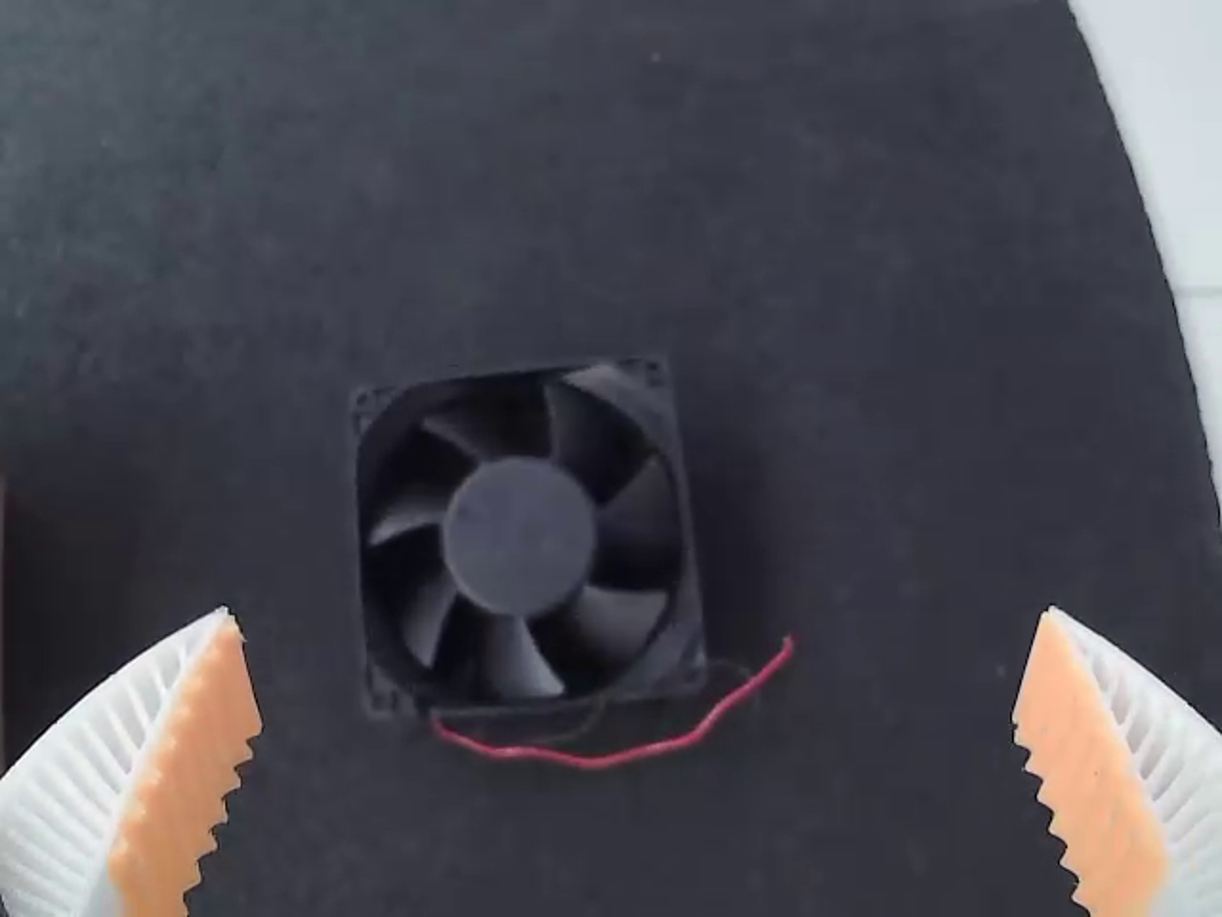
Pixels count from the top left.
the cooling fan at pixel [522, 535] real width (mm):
91
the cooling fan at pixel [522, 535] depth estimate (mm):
283
